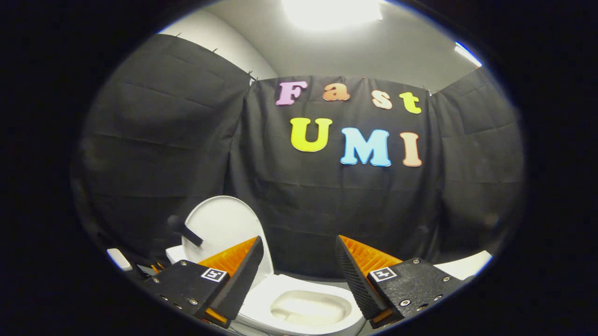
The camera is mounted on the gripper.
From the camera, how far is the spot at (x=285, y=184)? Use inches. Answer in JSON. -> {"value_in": 41.9}
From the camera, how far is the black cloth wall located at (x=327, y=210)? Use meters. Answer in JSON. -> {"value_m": 0.977}
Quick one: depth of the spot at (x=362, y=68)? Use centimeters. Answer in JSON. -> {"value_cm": 194.6}
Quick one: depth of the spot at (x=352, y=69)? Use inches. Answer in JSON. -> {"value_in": 80.7}
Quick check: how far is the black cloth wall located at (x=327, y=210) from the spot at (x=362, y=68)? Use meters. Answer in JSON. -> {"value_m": 2.794}
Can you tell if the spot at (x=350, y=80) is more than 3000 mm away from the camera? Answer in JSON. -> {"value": false}
